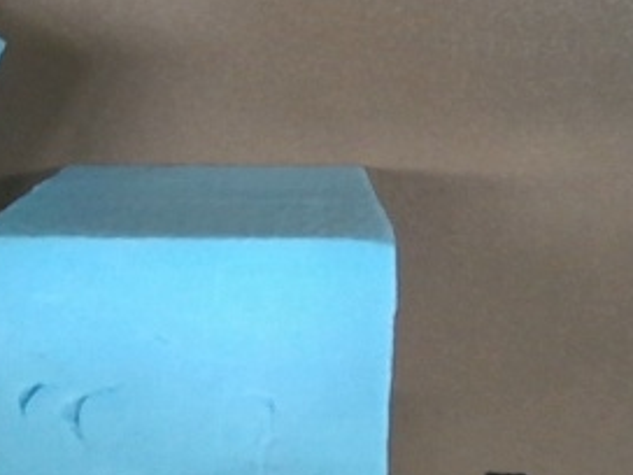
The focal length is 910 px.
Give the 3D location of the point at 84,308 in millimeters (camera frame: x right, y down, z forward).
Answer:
(-33, 10, 126)

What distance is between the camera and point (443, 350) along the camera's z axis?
19.2 centimetres

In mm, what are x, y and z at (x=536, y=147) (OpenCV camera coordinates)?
(44, -18, 182)

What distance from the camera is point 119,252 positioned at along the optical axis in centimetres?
12.4

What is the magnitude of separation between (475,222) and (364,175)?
0.027 m

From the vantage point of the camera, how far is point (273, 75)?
177 millimetres

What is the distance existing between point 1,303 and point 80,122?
6.2cm

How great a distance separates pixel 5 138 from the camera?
0.586 feet

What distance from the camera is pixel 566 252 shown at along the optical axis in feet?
0.615

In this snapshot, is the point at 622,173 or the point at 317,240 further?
the point at 622,173

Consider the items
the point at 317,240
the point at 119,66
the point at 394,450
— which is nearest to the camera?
the point at 317,240

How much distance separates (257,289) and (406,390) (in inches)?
3.04

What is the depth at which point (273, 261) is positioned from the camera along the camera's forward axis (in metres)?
0.125

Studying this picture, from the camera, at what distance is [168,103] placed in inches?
7.00

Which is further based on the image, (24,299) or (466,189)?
(466,189)

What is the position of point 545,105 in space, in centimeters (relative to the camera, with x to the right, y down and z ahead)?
(4.5, -2.6, 18.0)

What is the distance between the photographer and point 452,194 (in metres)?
0.184

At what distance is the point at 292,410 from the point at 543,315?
3.12 inches

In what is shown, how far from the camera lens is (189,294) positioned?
126 mm

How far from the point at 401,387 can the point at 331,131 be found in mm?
57

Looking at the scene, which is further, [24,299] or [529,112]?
[529,112]

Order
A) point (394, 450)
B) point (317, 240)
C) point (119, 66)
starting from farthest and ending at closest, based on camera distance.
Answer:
point (394, 450) > point (119, 66) > point (317, 240)
